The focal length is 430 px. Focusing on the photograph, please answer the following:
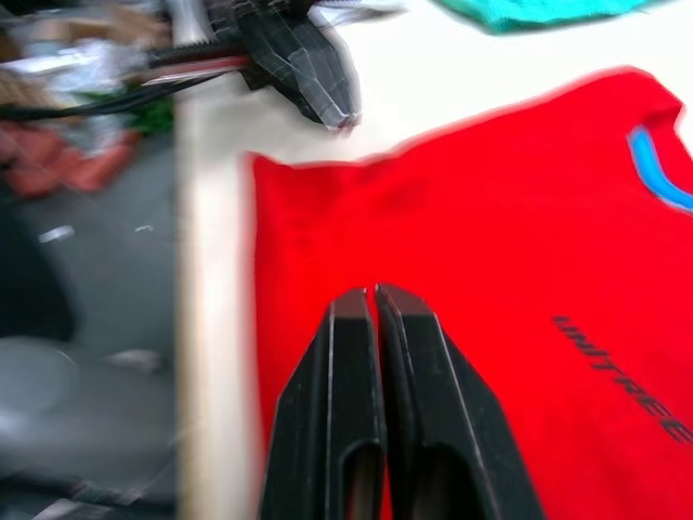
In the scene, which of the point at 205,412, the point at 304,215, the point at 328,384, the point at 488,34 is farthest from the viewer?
the point at 488,34

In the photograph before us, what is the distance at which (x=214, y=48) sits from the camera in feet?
0.693

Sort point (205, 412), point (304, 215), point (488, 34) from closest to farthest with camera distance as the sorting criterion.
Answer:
point (205, 412), point (304, 215), point (488, 34)

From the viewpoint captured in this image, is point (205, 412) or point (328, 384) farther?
point (205, 412)

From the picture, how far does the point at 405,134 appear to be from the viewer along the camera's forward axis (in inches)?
8.66

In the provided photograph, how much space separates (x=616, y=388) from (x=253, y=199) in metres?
0.161

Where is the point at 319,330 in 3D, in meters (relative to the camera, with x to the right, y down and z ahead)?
(-0.005, 0.013, 0.073)

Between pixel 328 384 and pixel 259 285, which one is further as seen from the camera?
pixel 259 285

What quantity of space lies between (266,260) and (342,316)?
0.111 m

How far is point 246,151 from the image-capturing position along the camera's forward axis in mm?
231

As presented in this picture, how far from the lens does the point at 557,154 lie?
0.726ft

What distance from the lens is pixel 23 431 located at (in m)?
0.255

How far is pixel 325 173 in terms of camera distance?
20.7 cm

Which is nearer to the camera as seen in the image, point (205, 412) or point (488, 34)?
point (205, 412)

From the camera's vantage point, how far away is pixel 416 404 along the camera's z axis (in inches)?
2.37

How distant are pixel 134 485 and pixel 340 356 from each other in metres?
0.324

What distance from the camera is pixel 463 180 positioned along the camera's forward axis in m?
0.212

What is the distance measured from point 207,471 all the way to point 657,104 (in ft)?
0.880

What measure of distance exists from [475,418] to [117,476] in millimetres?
326

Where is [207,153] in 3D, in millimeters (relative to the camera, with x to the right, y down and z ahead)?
(-78, -58, 236)

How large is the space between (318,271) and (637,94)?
0.199 meters

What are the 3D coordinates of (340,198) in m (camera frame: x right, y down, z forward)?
(-0.003, -0.027, 0.201)

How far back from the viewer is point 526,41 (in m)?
0.297
